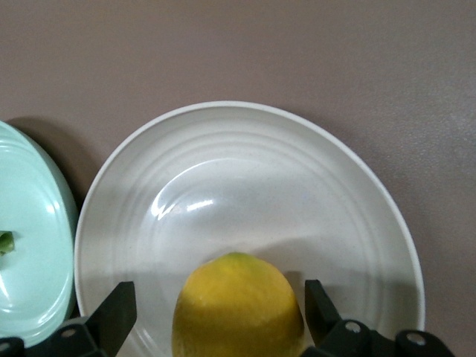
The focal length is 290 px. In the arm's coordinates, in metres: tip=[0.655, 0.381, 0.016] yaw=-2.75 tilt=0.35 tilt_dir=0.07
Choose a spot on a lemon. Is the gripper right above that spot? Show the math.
Lemon: at (236, 306)
Spot straight below the gripper: (220, 284)
Error right in the picture ≈ 0.021 m
Error up in the picture ≈ 0.004 m
Picture right, in the arm's axes = (cos(yaw), sin(yaw)) = (cos(-2.75), sin(-2.75)) = (-0.924, -0.382)
Picture up, in the arm's axes = (-sin(yaw), cos(yaw)) = (0.382, -0.924)
Move = error right * picture right + error up * picture up = 0.021 * (-0.924, -0.382) + 0.004 * (0.382, -0.924) = (-0.018, -0.012) m
New position = tip + move = (0.655, 0.381) + (-0.018, -0.012) = (0.637, 0.369) m
Distance to move = sqrt((-0.018)^2 + (-0.012)^2) = 0.022 m
Lined up (within 0.02 m)? 0.022 >= 0.02, so no
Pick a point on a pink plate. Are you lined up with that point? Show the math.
Pink plate: at (245, 193)
Spot straight below the gripper: (220, 284)
Error right in the picture ≈ 0.015 m
Error up in the picture ≈ 0.051 m
Picture right, in the arm's axes = (cos(yaw), sin(yaw)) = (cos(-2.75), sin(-2.75)) = (-0.924, -0.382)
Picture up, in the arm's axes = (-sin(yaw), cos(yaw)) = (0.382, -0.924)
Move = error right * picture right + error up * picture up = 0.015 * (-0.924, -0.382) + 0.051 * (0.382, -0.924) = (0.006, -0.053) m
New position = tip + move = (0.655, 0.381) + (0.006, -0.053) = (0.661, 0.328) m
Distance to move = sqrt(0.006^2 + (-0.053)^2) = 0.053 m
Lined up (within 0.02 m)? 0.053 >= 0.02, so no
